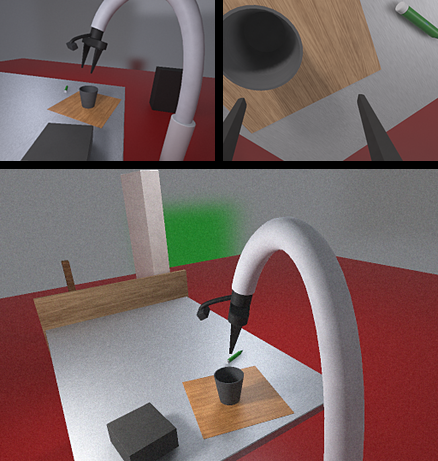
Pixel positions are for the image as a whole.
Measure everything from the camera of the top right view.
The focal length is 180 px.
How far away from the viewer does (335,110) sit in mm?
353

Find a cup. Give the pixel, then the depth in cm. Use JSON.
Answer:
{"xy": [256, 47], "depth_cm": 25.4}

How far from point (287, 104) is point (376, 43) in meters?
0.187

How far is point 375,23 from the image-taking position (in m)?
0.288

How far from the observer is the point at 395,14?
29.0 cm

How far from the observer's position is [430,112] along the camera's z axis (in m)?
1.520

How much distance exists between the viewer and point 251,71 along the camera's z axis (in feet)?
0.693

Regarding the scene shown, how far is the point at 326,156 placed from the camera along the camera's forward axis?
414mm

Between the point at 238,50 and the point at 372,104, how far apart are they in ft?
0.871

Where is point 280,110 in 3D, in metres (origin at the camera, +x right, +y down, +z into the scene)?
(-0.093, 0.056, 0.321)

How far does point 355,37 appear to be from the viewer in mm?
290

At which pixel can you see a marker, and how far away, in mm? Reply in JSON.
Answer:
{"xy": [418, 20], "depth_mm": 288}

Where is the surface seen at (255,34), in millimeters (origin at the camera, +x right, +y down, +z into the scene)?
(-107, -66, 245)

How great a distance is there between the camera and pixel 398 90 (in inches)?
14.44
